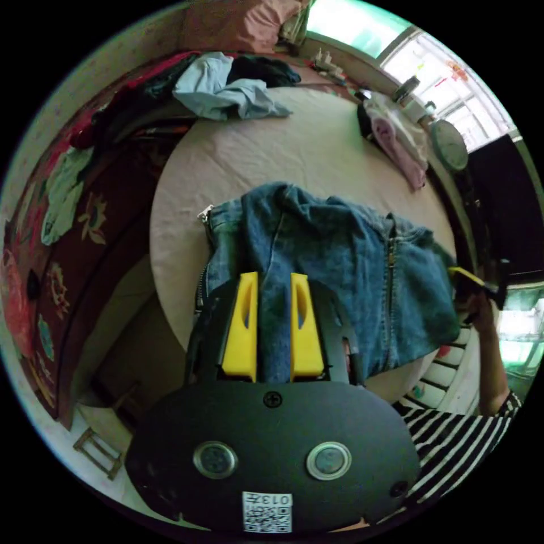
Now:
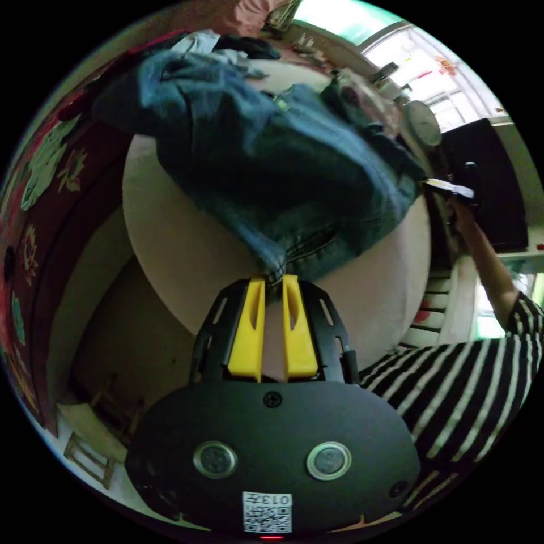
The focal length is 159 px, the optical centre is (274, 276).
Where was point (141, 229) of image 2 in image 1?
[179, 318]
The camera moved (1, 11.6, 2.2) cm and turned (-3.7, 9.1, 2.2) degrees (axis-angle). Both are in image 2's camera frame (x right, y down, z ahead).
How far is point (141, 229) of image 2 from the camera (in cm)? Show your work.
Same point in image 1: (179, 318)
Lens distortion: too large to triangulate
Depth ≈ 16.0 cm
